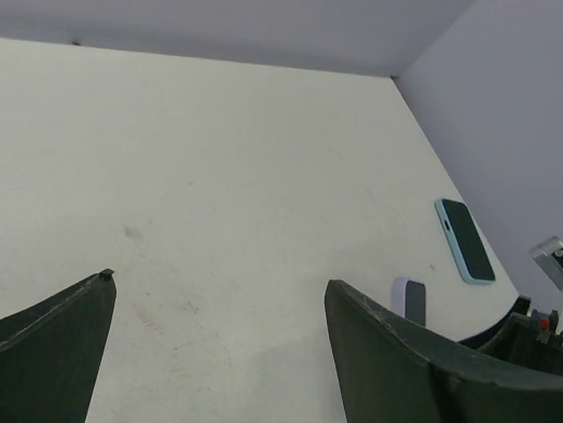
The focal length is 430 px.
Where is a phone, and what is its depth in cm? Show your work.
Pixel: (475, 268)
Edge pixels: (448, 199), (480, 283)
Size in the image = √((480 - 448)² + (283 - 199)²) = 90 px
True size ≈ 15.0 cm
Depth = focal length × true size / size in the image = 430 × 15.0 / 90 = 71.7 cm
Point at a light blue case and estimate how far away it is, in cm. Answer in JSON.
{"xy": [441, 212], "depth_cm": 70.2}
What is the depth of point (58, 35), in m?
0.530
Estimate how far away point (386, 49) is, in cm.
78.9
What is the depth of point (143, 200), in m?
0.461
